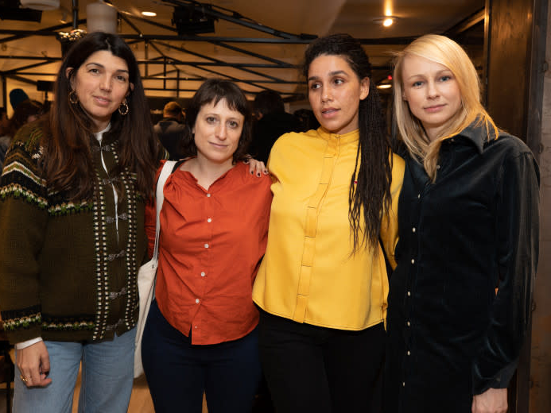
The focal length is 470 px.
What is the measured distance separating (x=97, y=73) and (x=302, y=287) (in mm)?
1034

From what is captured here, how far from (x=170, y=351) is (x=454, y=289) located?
1.02 meters

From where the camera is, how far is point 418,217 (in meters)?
1.54

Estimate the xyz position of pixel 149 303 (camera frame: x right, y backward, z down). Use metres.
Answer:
(-0.49, -1.81, 0.38)

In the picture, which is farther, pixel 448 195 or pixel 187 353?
pixel 187 353

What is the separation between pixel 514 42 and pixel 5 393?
3858 millimetres

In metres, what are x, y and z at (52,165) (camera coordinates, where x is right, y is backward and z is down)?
(-0.72, -1.48, -0.13)

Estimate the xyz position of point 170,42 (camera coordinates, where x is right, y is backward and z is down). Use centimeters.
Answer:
(-187, -828, -292)

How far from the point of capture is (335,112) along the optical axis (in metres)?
1.71

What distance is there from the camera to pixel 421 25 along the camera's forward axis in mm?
5019

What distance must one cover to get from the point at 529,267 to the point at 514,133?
1.26 m

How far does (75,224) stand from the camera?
152 centimetres

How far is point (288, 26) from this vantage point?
6026 mm

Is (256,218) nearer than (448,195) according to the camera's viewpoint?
No

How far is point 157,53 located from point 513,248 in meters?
9.96

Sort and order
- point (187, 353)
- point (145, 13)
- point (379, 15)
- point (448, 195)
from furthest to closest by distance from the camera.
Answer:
point (145, 13), point (379, 15), point (187, 353), point (448, 195)

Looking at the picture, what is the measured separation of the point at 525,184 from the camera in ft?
4.42

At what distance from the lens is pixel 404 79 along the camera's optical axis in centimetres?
161

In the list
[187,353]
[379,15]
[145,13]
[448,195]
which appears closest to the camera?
[448,195]

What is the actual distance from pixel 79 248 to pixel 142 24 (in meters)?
6.47

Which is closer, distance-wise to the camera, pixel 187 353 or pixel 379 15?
pixel 187 353

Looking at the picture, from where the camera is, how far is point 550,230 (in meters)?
2.36

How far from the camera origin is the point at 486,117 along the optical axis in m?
1.50
